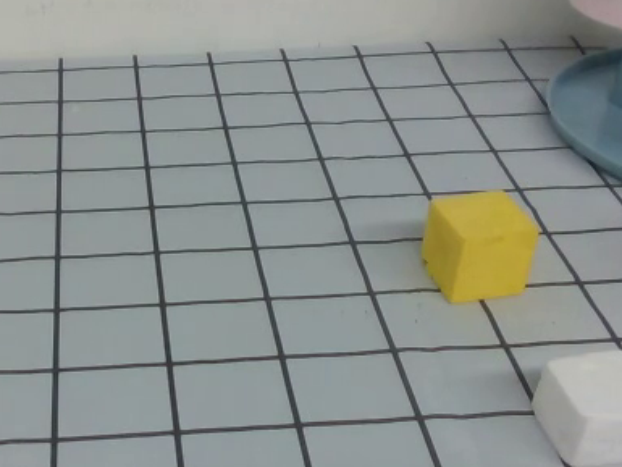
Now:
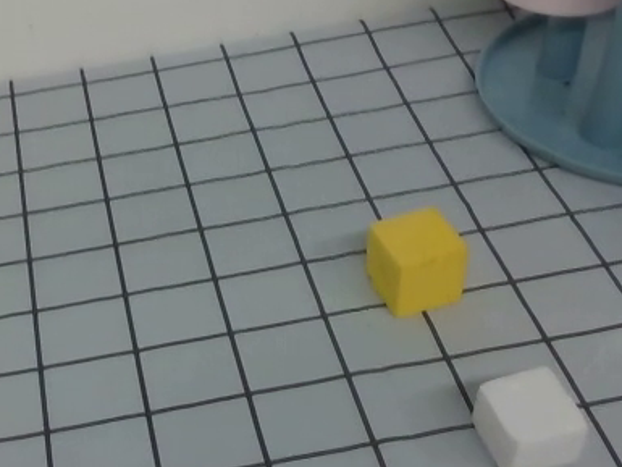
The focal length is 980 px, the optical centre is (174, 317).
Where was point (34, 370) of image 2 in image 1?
[50, 311]
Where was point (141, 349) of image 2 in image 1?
[168, 304]
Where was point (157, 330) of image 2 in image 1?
[188, 288]
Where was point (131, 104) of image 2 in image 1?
[182, 89]
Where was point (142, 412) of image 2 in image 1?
[163, 362]
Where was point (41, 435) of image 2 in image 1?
[48, 372]
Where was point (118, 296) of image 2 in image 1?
[149, 253]
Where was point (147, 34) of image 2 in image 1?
[207, 28]
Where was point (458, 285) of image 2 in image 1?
[522, 276]
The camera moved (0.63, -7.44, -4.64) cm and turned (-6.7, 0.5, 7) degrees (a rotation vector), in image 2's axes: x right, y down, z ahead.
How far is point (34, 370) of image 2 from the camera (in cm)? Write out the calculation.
Match in image 1: (50, 311)
Lens distortion: small
With the camera's turn undone = (50, 311) rotated by (6.7, -0.5, -7) degrees = (34, 212)
Shift in y = 212 - 370 = -158 px
Pixels from centre = 212 - 317 = -105 px
Depth = (focal length * move down - pixels from centre * move ahead) / shift = (980 * (-7.44) - (-105) * (-4.64)) / (-158) = (-7291.2 - 487.2) / (-158) = -7778.4 / (-158) = 49.2 cm
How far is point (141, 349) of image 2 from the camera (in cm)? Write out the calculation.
Match in image 1: (168, 304)
Lens distortion: small
With the camera's turn undone = (168, 304) rotated by (6.7, -0.5, -7) degrees = (151, 190)
Shift in y = 190 - 349 = -159 px
Pixels from centre = 190 - 317 = -127 px
Depth = (focal length * move down - pixels from centre * move ahead) / shift = (980 * (-7.44) - (-127) * (-4.64)) / (-159) = (-7291.2 - 589.28) / (-159) = -7880.48 / (-159) = 49.6 cm
